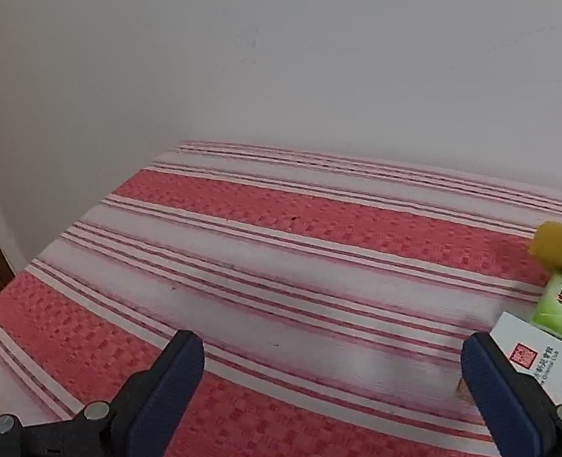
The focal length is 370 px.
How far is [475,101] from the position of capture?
28.1 cm

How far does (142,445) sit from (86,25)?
57.3 cm

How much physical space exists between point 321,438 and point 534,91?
0.306 m

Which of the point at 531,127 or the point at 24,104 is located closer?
the point at 531,127

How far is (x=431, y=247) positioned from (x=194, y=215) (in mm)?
176

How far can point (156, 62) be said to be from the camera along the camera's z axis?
1.383 feet

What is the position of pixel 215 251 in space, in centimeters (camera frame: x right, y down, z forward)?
(-4.3, 1.5, 24.3)

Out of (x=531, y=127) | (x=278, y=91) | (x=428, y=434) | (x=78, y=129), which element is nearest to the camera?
(x=428, y=434)

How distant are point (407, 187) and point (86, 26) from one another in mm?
504

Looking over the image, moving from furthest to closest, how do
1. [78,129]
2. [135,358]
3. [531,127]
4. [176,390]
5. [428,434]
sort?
[78,129] > [531,127] > [135,358] > [428,434] > [176,390]

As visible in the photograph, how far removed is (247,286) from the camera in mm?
213

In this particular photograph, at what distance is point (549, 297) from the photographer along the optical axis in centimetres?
14.7

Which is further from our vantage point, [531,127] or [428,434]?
[531,127]

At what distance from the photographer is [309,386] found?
154mm

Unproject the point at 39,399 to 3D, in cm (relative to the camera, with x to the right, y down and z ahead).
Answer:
(-13.8, 9.2, 15.8)

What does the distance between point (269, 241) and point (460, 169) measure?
0.205 m

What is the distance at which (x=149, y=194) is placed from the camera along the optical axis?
325mm

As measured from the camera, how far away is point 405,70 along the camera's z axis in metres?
0.297

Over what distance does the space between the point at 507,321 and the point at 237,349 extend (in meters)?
0.130

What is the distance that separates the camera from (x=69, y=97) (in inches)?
21.63

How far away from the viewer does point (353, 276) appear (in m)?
0.209

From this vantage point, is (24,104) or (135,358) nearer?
(135,358)

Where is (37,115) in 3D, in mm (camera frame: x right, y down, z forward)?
(-517, -233, 631)
